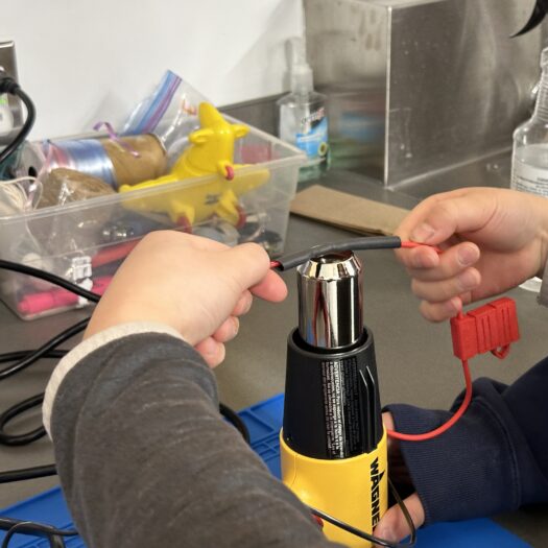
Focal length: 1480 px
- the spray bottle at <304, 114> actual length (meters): 0.15
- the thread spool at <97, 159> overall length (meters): 0.14
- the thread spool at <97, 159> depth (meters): 1.37
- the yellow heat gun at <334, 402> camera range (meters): 0.97
